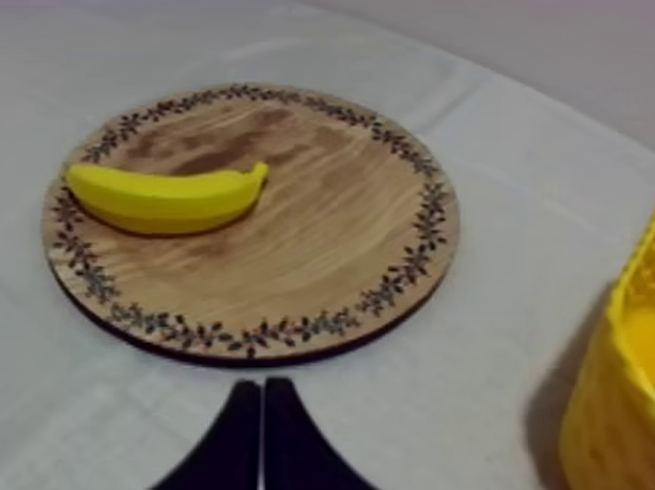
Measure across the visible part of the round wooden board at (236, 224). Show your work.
True size ≈ 28.8 cm
Endpoints: (43, 224), (457, 224)
Size in the image = 457 - 43 = 414 px
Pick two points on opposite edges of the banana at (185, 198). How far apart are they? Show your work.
True size ≈ 12.4 cm
Endpoints: (78, 199), (257, 198)
Size in the image = √((257 - 78)² + (199 - 198)²) = 179 px
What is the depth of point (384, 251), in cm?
36.6
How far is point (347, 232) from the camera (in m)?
0.385
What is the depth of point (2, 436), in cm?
26.8
